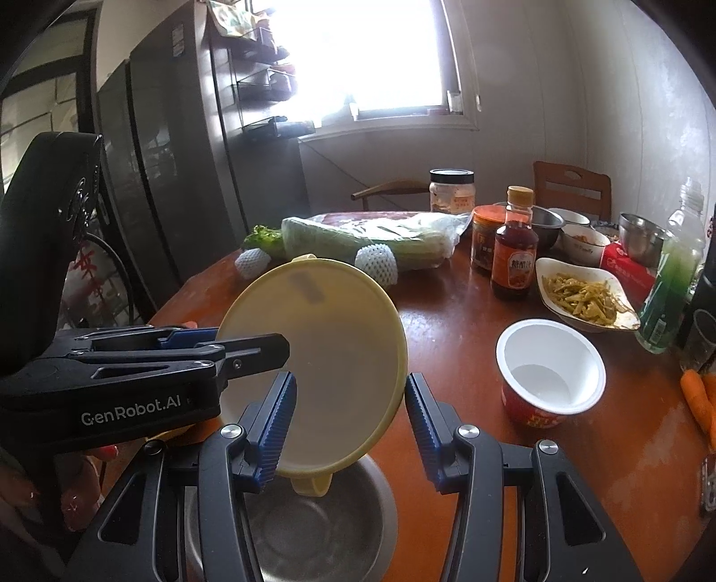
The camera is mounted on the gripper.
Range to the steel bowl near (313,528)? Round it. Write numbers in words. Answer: Fifteen centimetres.
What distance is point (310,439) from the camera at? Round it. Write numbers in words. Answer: Twelve centimetres.
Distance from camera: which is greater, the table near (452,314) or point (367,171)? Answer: Point (367,171).
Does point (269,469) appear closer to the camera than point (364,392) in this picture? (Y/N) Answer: Y.
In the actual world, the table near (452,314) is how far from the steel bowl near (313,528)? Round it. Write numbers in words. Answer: Twenty-nine centimetres.
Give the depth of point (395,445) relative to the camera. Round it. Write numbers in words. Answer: Twenty-one centimetres.
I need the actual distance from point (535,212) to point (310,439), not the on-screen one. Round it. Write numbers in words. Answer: Sixty-three centimetres.
